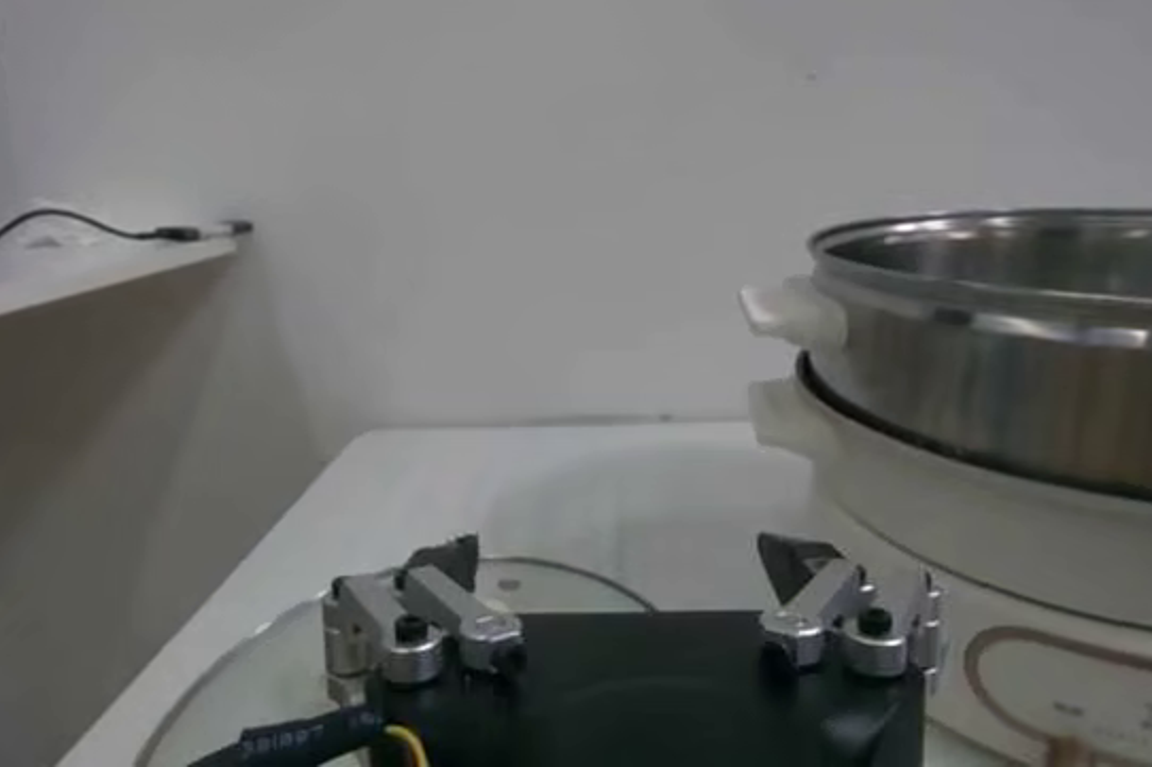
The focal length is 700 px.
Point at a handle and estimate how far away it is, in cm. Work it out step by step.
Pixel: (793, 315)
Edges: (744, 313), (844, 313)
Apparent size = 844 - 744 = 100 px
Real size: about 4.7 cm
Depth = focal length * real size / apparent size = 700 * 4.7 / 100 = 32.9 cm
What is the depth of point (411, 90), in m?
0.640
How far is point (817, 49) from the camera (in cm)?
60.6
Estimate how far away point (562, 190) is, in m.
0.661
